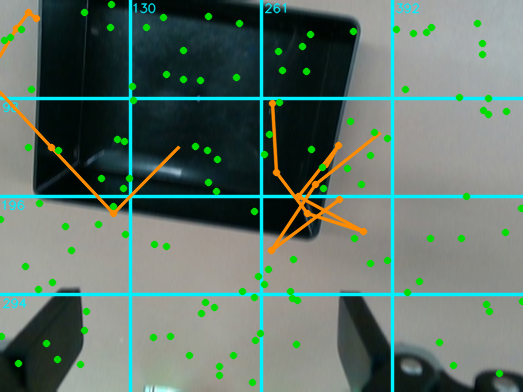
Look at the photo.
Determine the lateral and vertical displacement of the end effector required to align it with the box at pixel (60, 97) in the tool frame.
19.7cm left; 7.3cm up.

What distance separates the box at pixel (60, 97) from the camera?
~50.4cm.

